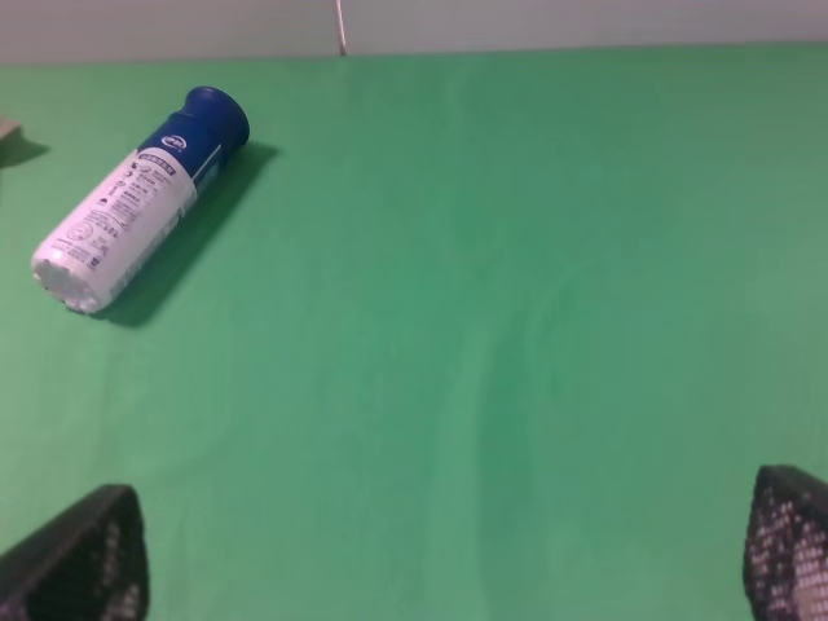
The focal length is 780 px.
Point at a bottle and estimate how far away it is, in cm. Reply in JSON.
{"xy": [136, 196], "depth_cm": 46.3}
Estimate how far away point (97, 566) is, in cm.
10.3
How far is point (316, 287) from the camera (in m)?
0.47
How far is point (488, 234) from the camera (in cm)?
49.9
